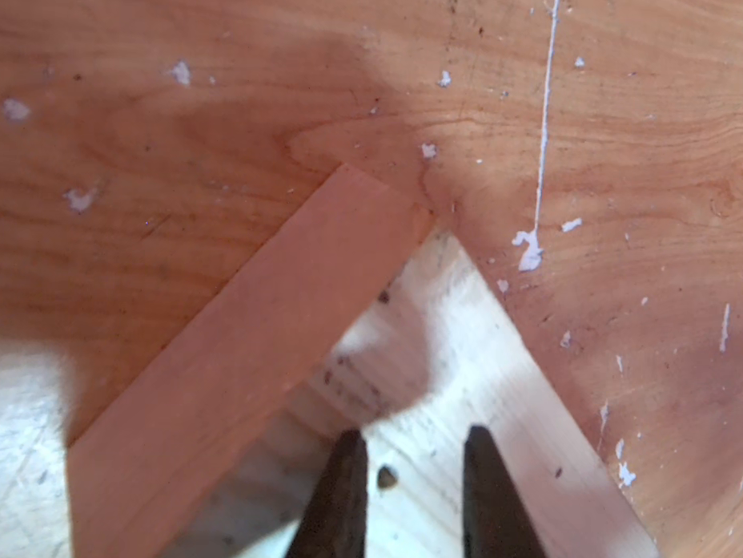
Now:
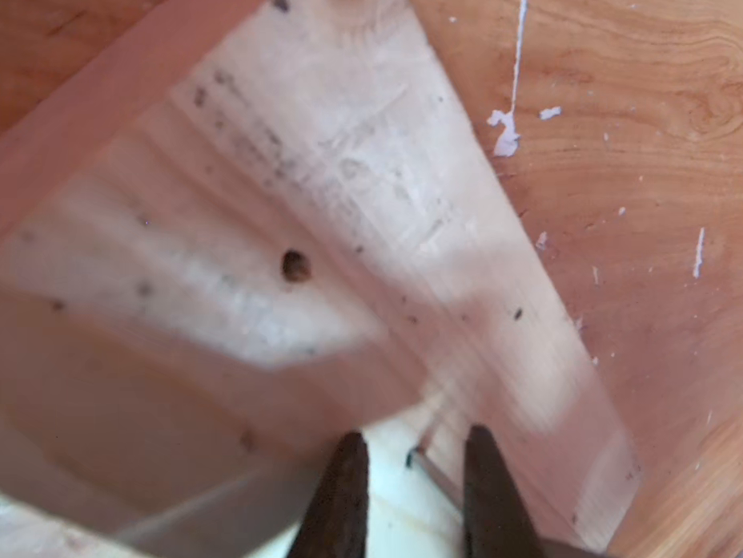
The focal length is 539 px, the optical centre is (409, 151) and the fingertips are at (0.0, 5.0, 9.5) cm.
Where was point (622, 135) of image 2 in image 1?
[643, 233]
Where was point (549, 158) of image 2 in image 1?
[572, 265]
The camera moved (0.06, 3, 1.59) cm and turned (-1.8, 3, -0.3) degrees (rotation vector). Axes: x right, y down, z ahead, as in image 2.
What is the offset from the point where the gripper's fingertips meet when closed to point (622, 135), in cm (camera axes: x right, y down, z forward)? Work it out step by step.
Same point in image 1: (643, 233)
Lens distortion: small, but non-square pixels can throw off triangulation
Depth ≈ 20.7 cm
Right of the camera = (x - centre x) · depth / focal length = (622 - 409) · 20.7 / 539 = 8.2 cm
Down from the camera = (y - centre y) · depth / focal length = (135 - 151) · 20.7 / 539 = -0.6 cm
Offset = (right, down, depth) - fingertips = (8.2, -0.6, 20.7) - (0.0, 5.0, 9.5) = (8.2, -5.6, 11.2) cm
Between the fingers? no
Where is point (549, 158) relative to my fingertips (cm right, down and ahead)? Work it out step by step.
Same point in image 1: (572, 265)
Lens distortion: small, but non-square pixels can throw off triangulation
Depth ≈ 18.0 cm
Right of the camera = (x - centre x) · depth / focal length = (549 - 409) · 18.0 / 539 = 4.7 cm
Down from the camera = (y - centre y) · depth / focal length = (158 - 151) · 18.0 / 539 = 0.2 cm
Offset = (right, down, depth) - fingertips = (4.7, 0.2, 18.0) - (0.0, 5.0, 9.5) = (4.7, -4.8, 8.5) cm
Between the fingers? no
